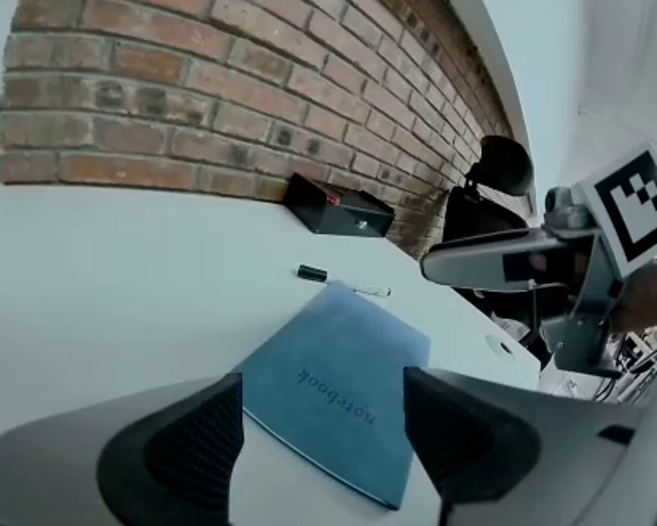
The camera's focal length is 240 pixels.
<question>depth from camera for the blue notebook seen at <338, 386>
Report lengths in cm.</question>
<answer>About 19.6 cm.</answer>
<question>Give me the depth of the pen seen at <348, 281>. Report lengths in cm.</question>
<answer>About 36.4 cm.</answer>
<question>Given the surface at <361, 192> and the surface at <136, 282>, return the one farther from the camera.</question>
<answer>The surface at <361, 192>.</answer>
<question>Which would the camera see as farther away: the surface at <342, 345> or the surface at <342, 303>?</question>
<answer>The surface at <342, 303>.</answer>
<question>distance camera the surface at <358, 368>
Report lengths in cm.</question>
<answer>About 22.1 cm.</answer>
